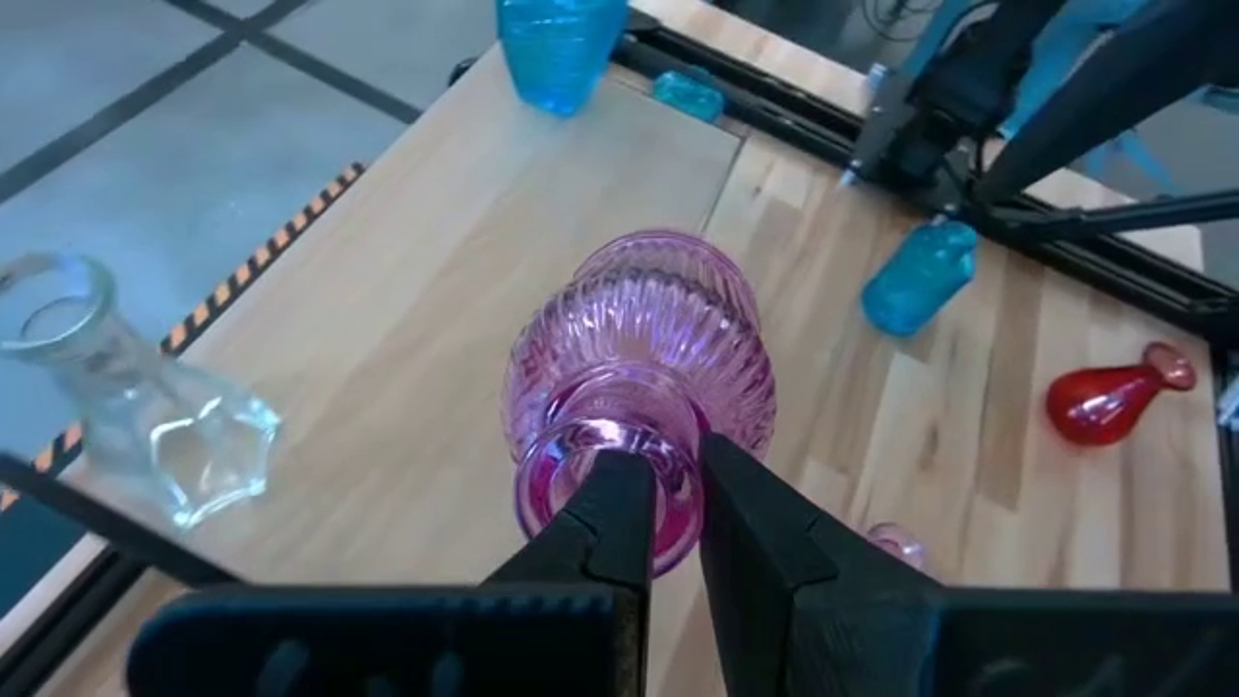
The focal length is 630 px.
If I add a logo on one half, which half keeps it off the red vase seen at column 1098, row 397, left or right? left
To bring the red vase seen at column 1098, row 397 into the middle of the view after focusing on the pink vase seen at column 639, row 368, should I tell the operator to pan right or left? right
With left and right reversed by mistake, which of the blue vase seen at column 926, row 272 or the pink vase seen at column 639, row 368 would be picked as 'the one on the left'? the blue vase
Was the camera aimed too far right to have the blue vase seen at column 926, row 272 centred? no
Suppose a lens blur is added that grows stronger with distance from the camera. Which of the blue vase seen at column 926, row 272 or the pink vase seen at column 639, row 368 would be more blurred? the blue vase
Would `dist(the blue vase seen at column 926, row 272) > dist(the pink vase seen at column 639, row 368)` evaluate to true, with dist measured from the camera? yes
